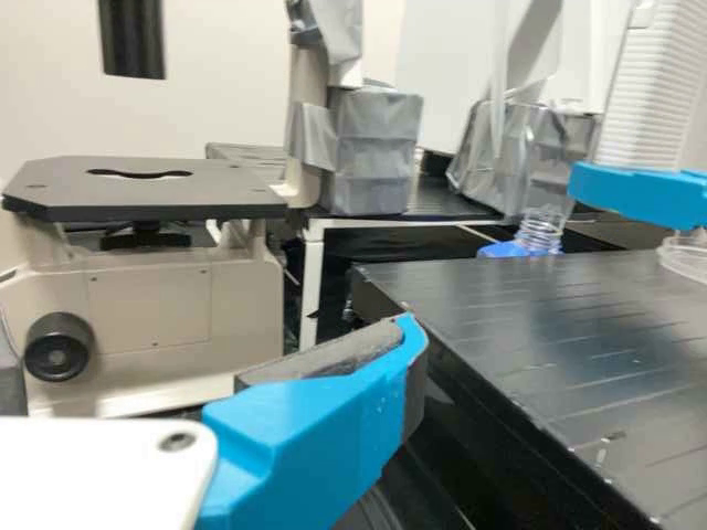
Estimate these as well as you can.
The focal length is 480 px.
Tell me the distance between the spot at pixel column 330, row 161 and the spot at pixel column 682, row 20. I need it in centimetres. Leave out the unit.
38
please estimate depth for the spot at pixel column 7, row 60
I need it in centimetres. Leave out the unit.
95
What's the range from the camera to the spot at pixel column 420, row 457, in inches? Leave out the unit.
12
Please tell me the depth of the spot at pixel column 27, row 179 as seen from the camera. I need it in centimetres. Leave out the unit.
35
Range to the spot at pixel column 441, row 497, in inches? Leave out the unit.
11
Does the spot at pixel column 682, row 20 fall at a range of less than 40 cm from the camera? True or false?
false
